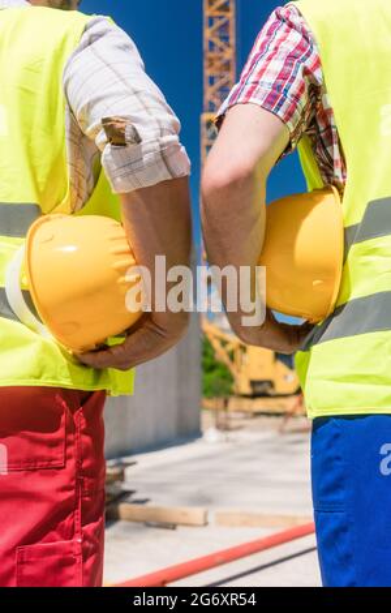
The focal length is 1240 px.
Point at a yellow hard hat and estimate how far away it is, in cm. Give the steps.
Pixel: (81, 278)
Endpoints: (63, 215), (98, 343)
Apparent size = √((98 - 63)² + (343 - 215)²) = 133 px
Actual size ≈ 23.5 cm
Distance = focal length × actual size / apparent size = 1240 × 23.5 / 133 = 219.1 cm
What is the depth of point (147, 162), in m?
2.101
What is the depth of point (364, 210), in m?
2.161
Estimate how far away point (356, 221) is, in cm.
217.1
